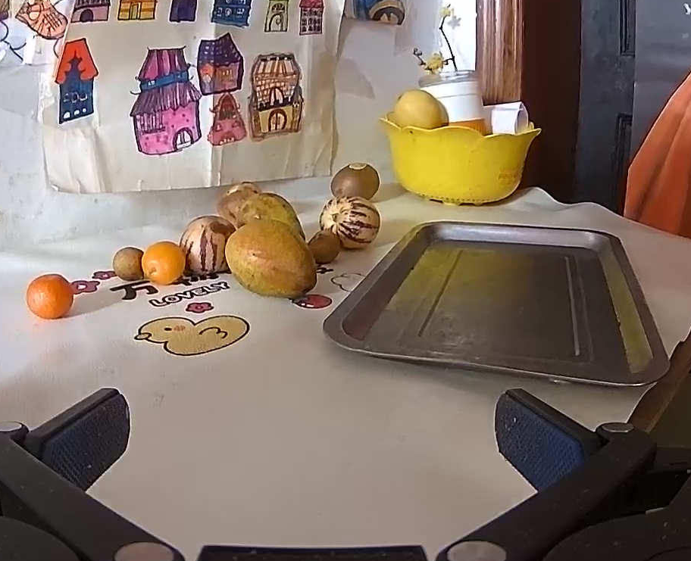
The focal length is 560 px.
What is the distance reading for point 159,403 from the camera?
27.0 cm

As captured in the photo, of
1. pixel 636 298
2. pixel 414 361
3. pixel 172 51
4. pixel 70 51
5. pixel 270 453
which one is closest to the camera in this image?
pixel 270 453

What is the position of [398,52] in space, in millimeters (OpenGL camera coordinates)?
(79, 322, -756)

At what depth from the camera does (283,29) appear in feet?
2.018

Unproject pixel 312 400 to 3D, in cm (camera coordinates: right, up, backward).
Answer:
(-1.6, -6.0, -28.2)

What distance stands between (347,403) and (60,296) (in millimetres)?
207

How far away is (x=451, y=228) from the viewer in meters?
0.559

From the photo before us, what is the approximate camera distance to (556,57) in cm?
80.8

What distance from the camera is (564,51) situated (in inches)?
32.46

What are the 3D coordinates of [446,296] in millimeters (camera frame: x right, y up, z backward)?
(75, -12, -418)

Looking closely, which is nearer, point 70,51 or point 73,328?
point 73,328

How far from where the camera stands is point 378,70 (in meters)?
0.741

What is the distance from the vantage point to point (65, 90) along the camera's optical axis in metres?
0.469

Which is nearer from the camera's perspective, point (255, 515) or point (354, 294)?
point (255, 515)

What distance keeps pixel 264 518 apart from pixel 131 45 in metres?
0.475

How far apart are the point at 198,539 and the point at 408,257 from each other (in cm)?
33.5

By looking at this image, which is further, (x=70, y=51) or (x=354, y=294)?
(x=70, y=51)

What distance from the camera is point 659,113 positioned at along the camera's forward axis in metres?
0.801

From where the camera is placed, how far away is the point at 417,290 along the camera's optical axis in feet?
1.400

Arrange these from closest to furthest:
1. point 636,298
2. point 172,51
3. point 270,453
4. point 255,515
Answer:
point 255,515
point 270,453
point 636,298
point 172,51

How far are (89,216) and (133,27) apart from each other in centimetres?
19.5

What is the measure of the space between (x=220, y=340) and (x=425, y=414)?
136mm

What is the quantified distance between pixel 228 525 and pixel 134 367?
5.29 inches
